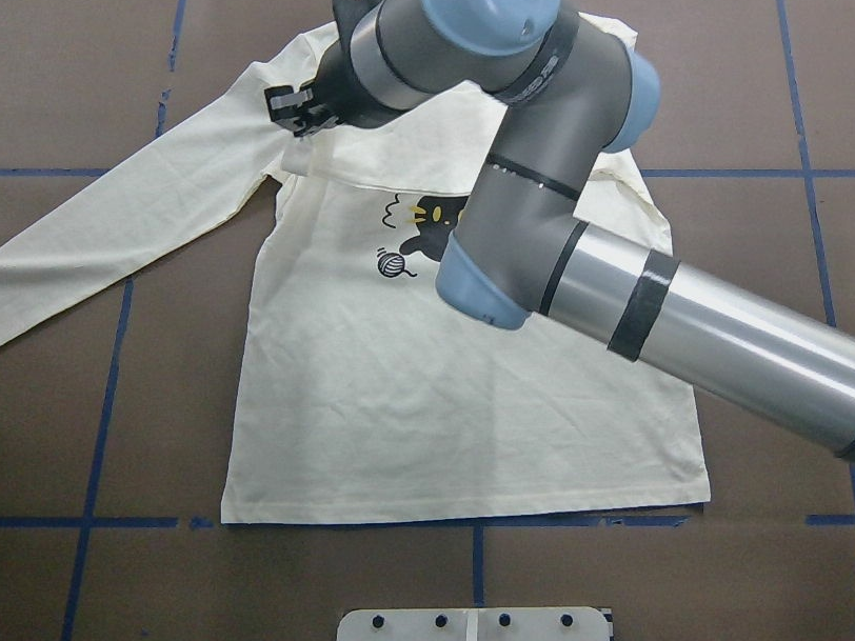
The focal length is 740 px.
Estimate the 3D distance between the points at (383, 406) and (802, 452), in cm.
45.2
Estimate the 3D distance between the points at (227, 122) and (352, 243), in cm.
22.9
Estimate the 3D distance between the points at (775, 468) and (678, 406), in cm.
11.9
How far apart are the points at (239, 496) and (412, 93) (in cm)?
47.7
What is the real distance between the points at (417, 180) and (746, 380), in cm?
46.9
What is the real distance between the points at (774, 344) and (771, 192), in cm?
46.9
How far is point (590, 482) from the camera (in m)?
0.767
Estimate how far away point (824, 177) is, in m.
0.898
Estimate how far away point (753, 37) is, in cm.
97.6
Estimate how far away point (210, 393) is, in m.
0.797
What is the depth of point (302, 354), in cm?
81.7
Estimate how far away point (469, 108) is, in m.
0.913
